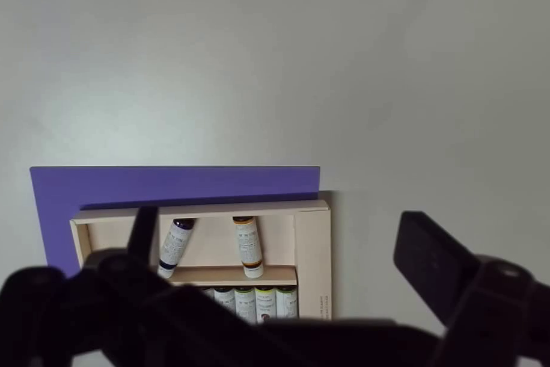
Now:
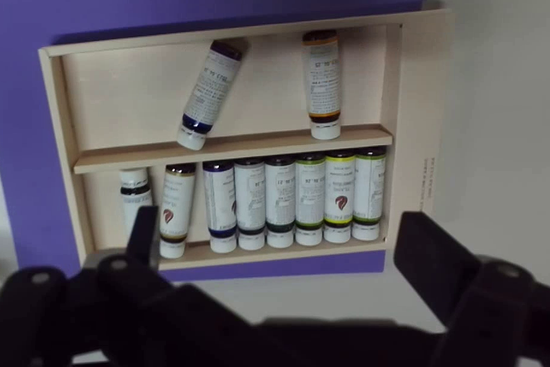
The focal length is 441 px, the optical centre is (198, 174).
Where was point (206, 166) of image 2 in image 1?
hidden
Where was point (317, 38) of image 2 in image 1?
[240, 220]
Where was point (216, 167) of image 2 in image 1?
hidden
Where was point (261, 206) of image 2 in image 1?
hidden
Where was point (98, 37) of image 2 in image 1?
[108, 206]
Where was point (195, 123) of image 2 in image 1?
[165, 264]
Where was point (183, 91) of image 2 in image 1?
[161, 239]
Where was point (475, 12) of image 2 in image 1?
[358, 199]
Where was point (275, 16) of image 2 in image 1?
[218, 198]
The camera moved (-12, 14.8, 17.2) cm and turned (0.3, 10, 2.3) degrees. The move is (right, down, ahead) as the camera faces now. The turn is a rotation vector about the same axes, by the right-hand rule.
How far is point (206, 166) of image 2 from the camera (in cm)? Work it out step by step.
Match in image 1: hidden, so can't triangulate
Estimated depth ~ 34.4 cm
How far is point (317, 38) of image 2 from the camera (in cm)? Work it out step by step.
Match in image 1: (240, 220)
Lens distortion: small
Corrected for the turn = (240, 220) rotated by (-0.3, -10, -2.3) degrees = (165, 222)
Shift in y = 222 - 38 = 184 px
Pixels from centre = 222 - 174 = 48 px
Depth = (focal length * move down - pixels from centre * move ahead) / shift = (441 * 14.8 - 48 * 17.2) / 184 = (6526.8 - 825.6) / 184 = 5701.2 / 184 = 31.0 cm
